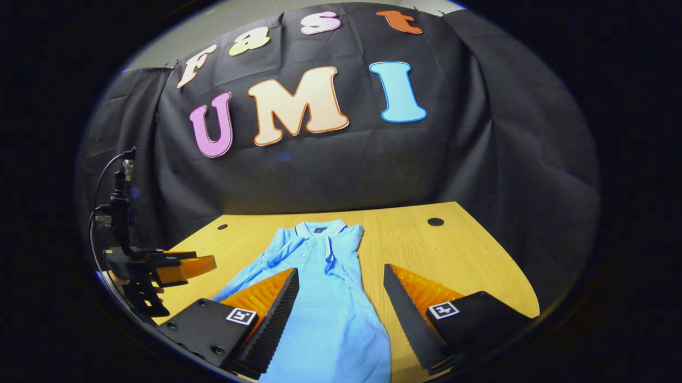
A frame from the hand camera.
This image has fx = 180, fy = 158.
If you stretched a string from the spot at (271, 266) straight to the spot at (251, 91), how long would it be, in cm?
Just about 68.5 cm.

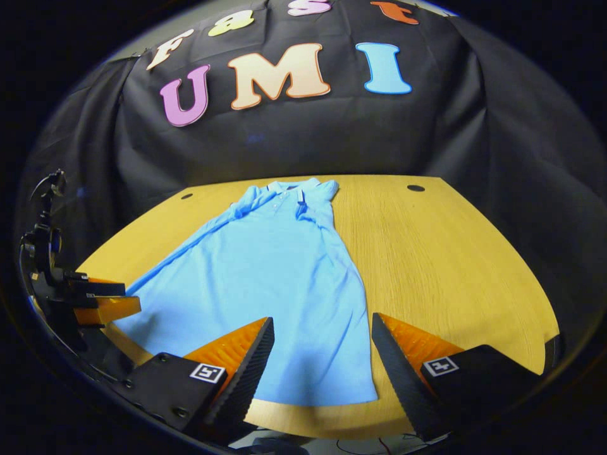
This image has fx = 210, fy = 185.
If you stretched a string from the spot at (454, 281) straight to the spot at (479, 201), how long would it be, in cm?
Just about 72.1 cm.

